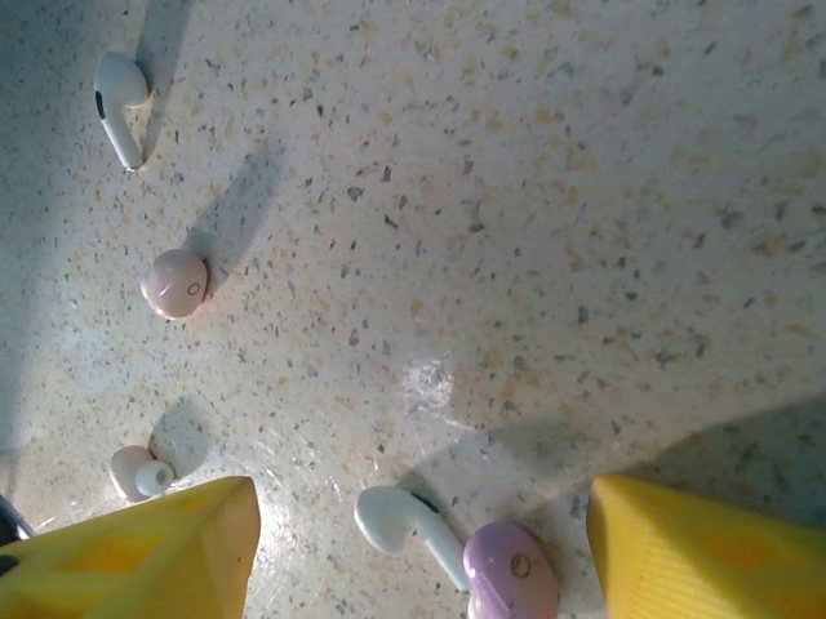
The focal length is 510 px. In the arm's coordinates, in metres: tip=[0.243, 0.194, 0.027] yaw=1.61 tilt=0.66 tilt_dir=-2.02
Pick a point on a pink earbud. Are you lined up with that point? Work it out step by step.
Pink earbud: pixel (174, 284)
Spot straight below the gripper: (472, 462)
Error right in the image ≈ -0.090 m
Error up in the image ≈ 0.035 m
Image right, in the arm's axes = (cos(yaw), sin(yaw)) = (cos(1.61), sin(1.61)) = (-0.039, 0.999)
Image up, in the arm's axes = (-sin(yaw), cos(yaw)) = (-0.999, -0.039)
Move = error right × image right + error up × image up = -0.090 × (-0.039, 0.999) + 0.035 × (-0.999, -0.039) = (-0.031, -0.091) m
New position = tip + move = (0.243, 0.194) + (-0.031, -0.091) = (0.212, 0.103) m
Length of the move = √((-0.031)² + (-0.091)²) = 0.096 m
Lined up (within 0.02 m)? 0.096 ≥ 0.02, so no
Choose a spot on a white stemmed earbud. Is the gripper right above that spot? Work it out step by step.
White stemmed earbud: pixel (403, 520)
Spot straight below the gripper: (472, 462)
Error right in the image ≈ -0.016 m
Error up in the image ≈ -0.016 m
Image right, in the arm's axes = (cos(yaw), sin(yaw)) = (cos(1.61), sin(1.61)) = (-0.039, 0.999)
Image up, in the arm's axes = (-sin(yaw), cos(yaw)) = (-0.999, -0.039)
Move = error right × image right + error up × image up = -0.016 × (-0.039, 0.999) + (-0.016) × (-0.999, -0.039) = (0.017, -0.015) m
New position = tip + move = (0.243, 0.194) + (0.017, -0.015) = (0.260, 0.179) m
Length of the move = √(0.017² + (-0.015)²) = 0.023 m
Lined up (within 0.02 m)? 0.023 ≥ 0.02, so no
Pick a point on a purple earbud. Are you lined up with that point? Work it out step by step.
Purple earbud: pixel (513, 570)
Spot straight below the gripper: (472, 462)
Error right in the image ≈ 0.012 m
Error up in the image ≈ -0.017 m
Image right, in the arm's axes = (cos(yaw), sin(yaw)) = (cos(1.61), sin(1.61)) = (-0.039, 0.999)
Image up, in the arm's axes = (-sin(yaw), cos(yaw)) = (-0.999, -0.039)
Move = error right × image right + error up × image up = 0.012 × (-0.039, 0.999) + (-0.017) × (-0.999, -0.039) = (0.017, 0.013) m
New position = tip + move = (0.243, 0.194) + (0.017, 0.013) = (0.260, 0.207) m
Length of the move = √(0.017² + 0.013²) = 0.021 m
Lined up (within 0.02 m)? 0.021 ≥ 0.02, so no
